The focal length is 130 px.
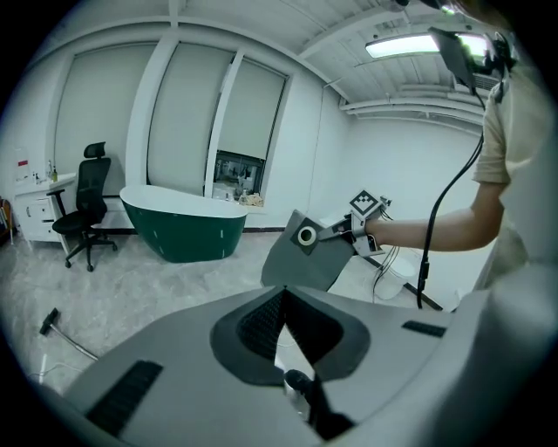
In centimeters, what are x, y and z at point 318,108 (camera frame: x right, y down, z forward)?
(60.4, -194.1, 176.5)

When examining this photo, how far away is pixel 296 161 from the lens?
2.026 meters

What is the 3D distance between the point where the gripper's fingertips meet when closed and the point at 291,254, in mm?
309

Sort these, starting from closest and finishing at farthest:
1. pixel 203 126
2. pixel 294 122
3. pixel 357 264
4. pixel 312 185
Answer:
pixel 203 126 → pixel 294 122 → pixel 357 264 → pixel 312 185

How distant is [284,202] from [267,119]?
4.446 ft

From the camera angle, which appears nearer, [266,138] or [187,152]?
[187,152]

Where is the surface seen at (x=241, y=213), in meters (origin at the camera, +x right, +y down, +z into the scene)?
(-0.486, -0.121, 1.498)

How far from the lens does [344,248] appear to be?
1.075ft

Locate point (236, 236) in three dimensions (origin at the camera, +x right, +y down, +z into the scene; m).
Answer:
(-0.497, 0.133, 1.378)

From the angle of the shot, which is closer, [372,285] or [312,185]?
[372,285]

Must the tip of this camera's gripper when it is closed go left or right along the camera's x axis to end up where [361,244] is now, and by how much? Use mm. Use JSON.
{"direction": "right", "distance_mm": 180}

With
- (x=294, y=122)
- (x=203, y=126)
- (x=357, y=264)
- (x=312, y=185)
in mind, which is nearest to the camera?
(x=203, y=126)

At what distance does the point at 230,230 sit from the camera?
4.101 feet

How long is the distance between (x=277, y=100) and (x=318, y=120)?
2.451ft

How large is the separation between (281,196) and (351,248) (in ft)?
6.331

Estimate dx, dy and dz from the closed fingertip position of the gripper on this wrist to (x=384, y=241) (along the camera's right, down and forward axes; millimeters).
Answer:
(229, -13, 150)

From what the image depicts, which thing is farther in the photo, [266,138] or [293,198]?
[293,198]

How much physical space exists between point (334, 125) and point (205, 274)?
3029mm

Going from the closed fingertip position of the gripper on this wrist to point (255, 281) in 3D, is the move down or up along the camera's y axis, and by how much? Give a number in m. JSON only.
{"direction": "down", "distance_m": 0.515}

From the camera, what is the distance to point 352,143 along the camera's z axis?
7.370 feet

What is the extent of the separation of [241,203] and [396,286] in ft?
7.594

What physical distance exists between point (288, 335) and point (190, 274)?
100.1 cm

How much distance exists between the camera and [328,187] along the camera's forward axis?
100.78 inches

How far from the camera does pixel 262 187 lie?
2073mm

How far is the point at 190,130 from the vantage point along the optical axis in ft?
4.105

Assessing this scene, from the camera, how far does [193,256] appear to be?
3.791ft

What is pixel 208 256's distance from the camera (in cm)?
125.6
